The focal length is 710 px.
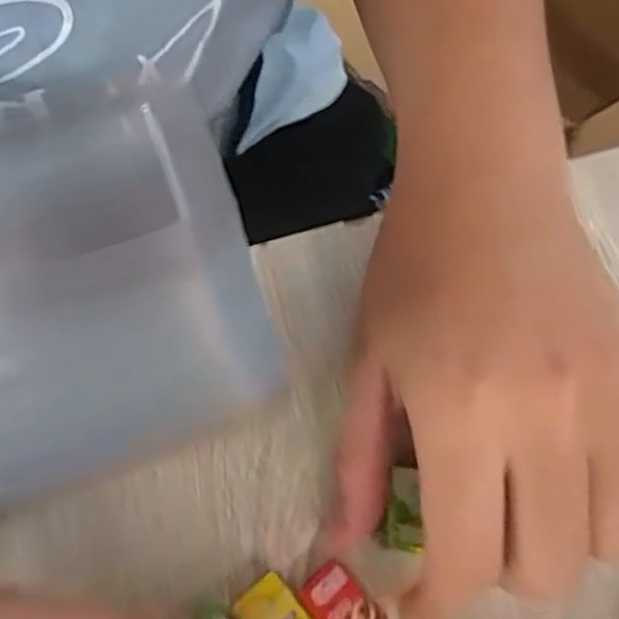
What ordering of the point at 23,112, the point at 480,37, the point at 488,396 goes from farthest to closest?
1. the point at 23,112
2. the point at 480,37
3. the point at 488,396

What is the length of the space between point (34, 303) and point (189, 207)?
0.068m

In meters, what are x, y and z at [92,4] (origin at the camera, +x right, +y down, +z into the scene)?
(-0.080, -0.112, 0.249)

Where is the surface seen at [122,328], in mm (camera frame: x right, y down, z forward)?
(-69, 6, 262)

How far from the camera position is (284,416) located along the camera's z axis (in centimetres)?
25.4

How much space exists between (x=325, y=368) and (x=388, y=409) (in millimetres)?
36

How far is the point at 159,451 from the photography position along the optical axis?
0.817ft

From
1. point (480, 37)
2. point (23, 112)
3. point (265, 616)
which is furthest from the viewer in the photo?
point (23, 112)

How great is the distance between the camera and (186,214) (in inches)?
10.92

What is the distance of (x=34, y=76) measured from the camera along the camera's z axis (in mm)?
260

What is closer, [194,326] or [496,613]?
[496,613]

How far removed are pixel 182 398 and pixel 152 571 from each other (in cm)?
5.6

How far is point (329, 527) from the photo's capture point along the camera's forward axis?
24.0 centimetres

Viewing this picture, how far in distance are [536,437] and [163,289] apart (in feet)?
0.477

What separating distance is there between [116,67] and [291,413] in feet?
0.503

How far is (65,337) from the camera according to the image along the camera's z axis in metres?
0.255

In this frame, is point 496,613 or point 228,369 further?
point 228,369

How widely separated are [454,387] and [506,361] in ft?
0.051

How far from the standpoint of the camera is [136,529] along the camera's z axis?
0.793 feet

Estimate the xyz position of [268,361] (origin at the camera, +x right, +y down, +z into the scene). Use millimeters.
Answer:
(-15, 18, 263)

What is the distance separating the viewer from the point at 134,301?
0.266m

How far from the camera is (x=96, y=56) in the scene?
0.267 metres
